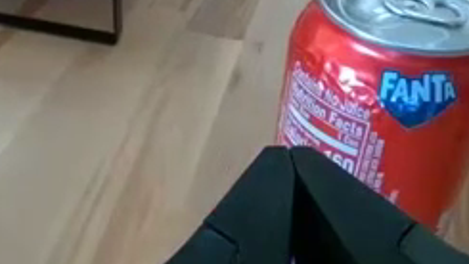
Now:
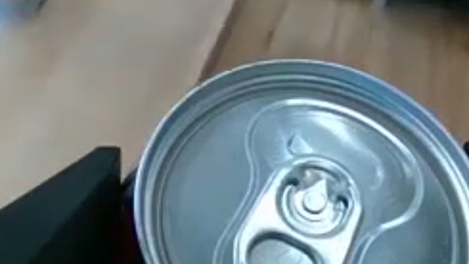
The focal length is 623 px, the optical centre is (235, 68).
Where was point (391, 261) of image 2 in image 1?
moved
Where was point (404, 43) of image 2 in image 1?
out of view
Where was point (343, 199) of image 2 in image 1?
moved
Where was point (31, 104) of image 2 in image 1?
out of view
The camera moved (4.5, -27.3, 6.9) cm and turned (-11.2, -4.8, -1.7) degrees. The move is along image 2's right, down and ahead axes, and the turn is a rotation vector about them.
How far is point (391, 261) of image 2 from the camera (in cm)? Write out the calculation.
Match in image 1: it moved, so can't triangulate
Depth by eye ≈ 7.9 cm
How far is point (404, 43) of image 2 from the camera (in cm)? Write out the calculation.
Match in image 1: out of view, so can't triangulate
Depth by eye ≈ 50.8 cm
